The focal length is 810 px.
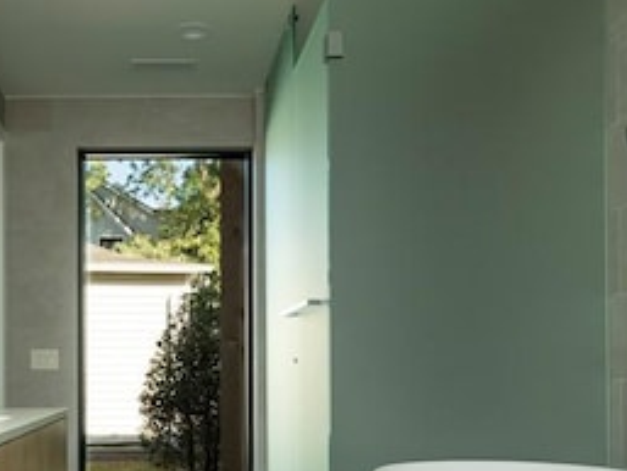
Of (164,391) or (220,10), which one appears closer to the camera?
(220,10)

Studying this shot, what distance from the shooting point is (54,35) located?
368 centimetres

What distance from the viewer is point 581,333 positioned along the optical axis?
284 cm

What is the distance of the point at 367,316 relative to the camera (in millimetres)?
2737

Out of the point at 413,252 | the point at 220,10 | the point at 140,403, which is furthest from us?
the point at 140,403

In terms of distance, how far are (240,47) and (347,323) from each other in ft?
5.74

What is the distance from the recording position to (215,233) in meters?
4.55

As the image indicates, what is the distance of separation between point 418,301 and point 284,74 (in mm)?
1460

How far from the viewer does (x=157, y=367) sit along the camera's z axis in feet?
14.3

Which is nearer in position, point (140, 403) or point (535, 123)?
point (535, 123)

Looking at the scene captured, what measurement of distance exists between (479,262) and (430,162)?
14.5 inches

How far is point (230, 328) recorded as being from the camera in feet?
14.7

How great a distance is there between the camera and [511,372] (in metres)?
2.80

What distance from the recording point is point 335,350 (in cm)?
270

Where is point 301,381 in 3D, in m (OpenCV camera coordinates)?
(-0.05, 0.58, 3.20)

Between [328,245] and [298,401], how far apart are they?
783mm

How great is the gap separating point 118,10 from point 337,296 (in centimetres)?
165

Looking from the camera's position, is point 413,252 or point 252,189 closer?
point 413,252

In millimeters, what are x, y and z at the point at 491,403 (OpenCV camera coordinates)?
(573, 564, 2766)

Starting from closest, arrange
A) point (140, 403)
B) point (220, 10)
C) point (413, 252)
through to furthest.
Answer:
1. point (413, 252)
2. point (220, 10)
3. point (140, 403)

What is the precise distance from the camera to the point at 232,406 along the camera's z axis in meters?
4.39

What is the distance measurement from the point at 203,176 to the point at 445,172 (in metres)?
2.03

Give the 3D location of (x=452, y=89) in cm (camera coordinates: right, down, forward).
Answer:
(43, -46, 292)
